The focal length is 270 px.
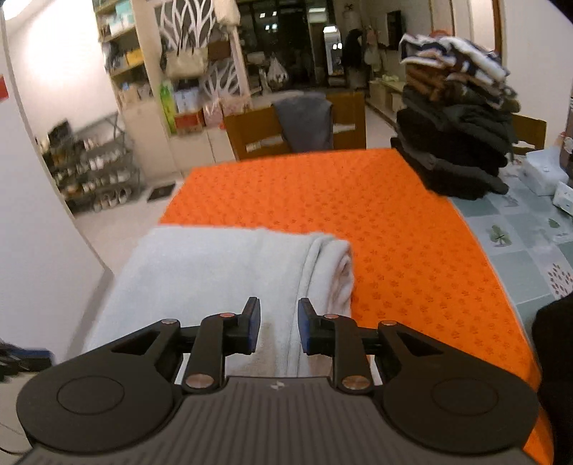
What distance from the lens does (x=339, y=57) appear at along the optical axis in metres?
3.997

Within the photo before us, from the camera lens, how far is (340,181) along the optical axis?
0.555 metres

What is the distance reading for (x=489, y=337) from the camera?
252mm

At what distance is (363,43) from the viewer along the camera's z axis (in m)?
3.367

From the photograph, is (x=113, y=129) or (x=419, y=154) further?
(x=113, y=129)

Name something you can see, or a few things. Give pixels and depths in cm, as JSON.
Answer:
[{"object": "shoe rack", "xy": [97, 168], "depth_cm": 215.6}]

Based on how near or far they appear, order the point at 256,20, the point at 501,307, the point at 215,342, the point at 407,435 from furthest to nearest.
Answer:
the point at 256,20 > the point at 501,307 > the point at 215,342 > the point at 407,435

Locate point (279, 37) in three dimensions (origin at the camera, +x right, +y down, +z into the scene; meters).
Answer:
(-0.018, -3.501, 3.626)

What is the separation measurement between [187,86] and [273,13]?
2.737m

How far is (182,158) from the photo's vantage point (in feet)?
7.756

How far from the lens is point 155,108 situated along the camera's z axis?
2023 mm

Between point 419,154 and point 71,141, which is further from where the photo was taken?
point 71,141

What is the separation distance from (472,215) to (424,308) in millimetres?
255

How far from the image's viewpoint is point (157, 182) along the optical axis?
251.8cm

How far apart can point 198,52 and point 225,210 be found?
2200 millimetres

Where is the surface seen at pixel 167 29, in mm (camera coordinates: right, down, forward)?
(-1056, -1990, 1759)

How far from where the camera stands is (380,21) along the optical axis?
2850mm

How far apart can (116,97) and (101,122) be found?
0.308 meters
